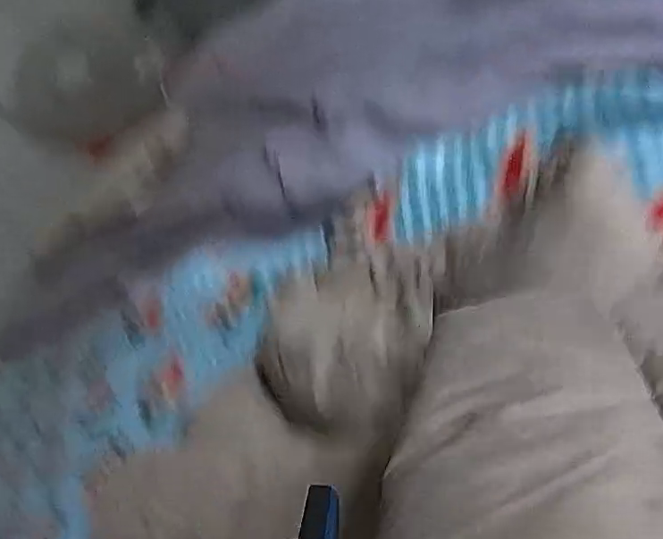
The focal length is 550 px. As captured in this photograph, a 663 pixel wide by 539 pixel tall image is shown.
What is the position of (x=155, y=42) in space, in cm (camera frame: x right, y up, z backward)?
(-56.4, 74.4, -160.8)

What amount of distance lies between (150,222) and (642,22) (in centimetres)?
61.2

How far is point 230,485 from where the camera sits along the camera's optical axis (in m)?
0.278

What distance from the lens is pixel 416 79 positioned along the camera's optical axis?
0.503 metres

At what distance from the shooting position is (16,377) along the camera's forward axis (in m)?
0.853

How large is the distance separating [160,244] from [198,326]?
235mm

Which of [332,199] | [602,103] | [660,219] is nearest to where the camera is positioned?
[660,219]

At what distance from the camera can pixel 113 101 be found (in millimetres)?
1784

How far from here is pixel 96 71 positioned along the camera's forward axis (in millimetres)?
1715

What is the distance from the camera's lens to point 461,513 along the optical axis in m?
0.088

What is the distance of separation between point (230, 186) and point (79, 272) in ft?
1.301

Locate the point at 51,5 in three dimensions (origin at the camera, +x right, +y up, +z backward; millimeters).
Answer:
(-960, 947, -1574)

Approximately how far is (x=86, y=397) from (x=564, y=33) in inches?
24.00

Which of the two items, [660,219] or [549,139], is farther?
[549,139]

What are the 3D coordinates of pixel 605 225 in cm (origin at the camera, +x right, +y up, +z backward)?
(10.5, 2.0, -19.6)

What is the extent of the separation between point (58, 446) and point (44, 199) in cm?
143.3

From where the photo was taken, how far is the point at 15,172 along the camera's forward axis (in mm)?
1667

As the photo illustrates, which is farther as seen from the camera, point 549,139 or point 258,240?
point 258,240

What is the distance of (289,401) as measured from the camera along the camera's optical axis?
0.868 ft

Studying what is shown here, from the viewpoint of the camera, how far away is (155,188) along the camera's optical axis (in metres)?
0.868

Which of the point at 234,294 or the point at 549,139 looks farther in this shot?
the point at 234,294

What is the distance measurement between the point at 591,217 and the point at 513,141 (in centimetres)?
14.3

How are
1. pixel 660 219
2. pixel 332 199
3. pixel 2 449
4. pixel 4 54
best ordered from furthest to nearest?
pixel 4 54, pixel 2 449, pixel 332 199, pixel 660 219
